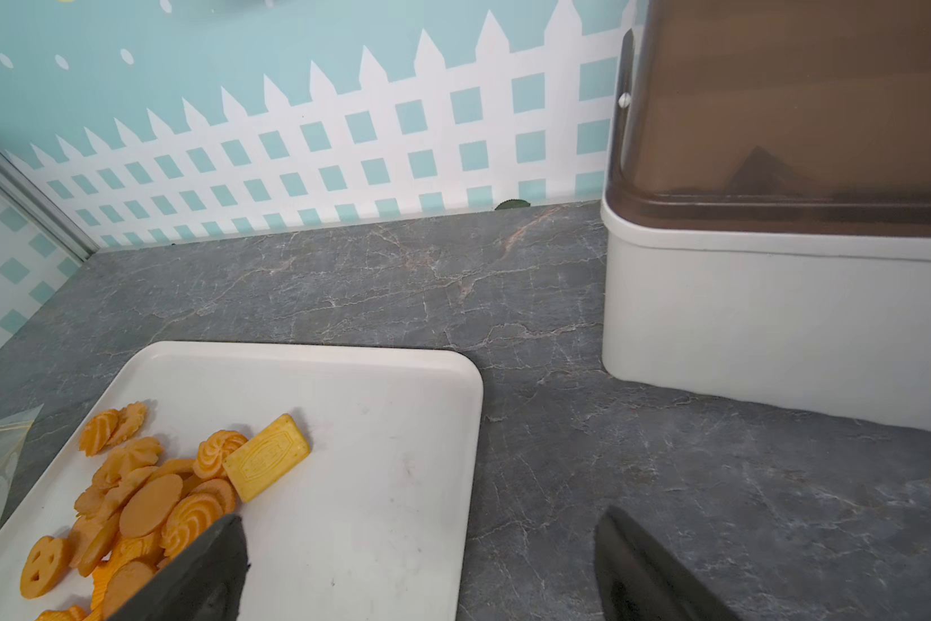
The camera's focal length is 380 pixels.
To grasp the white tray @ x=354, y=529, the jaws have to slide left.
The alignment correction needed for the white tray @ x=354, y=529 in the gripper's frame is 41 mm left and 135 mm down.
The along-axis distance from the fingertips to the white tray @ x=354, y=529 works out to 105 mm.
